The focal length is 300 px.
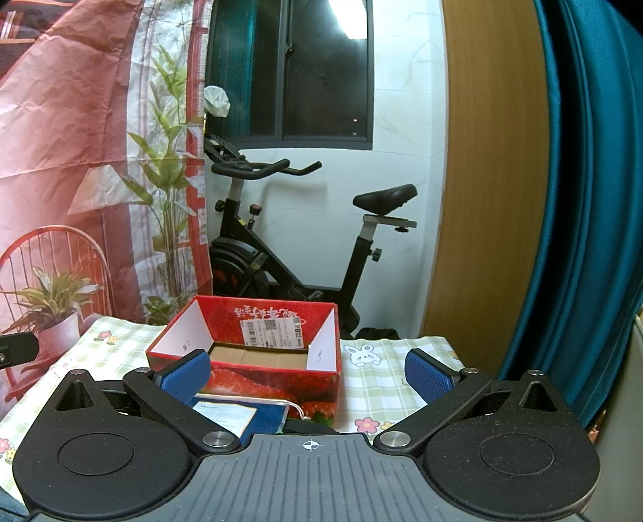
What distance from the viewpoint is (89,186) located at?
719mm

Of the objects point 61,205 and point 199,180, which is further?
point 199,180

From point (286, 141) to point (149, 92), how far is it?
3.164 feet

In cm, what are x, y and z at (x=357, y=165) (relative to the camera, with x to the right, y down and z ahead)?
(25.6, -62.3, 153.3)

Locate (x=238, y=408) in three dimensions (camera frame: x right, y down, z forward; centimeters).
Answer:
(-10.8, 19.2, 41.0)

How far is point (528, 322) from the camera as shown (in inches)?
29.27

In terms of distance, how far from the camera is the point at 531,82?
1.718ft

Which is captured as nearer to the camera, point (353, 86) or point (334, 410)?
point (334, 410)

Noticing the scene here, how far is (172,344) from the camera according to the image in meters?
0.560

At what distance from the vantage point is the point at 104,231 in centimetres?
81.9

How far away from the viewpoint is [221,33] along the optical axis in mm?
1545

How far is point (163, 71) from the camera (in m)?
0.869

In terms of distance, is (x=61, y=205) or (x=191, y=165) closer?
(x=61, y=205)

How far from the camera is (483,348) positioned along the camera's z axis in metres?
0.883

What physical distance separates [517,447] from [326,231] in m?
1.671

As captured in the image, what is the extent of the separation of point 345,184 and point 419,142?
0.481m

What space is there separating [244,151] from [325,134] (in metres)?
0.521

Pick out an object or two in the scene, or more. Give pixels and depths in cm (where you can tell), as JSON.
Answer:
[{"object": "blue packet", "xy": [241, 413], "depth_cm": 39.8}, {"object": "blue curtain", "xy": [582, 200]}]
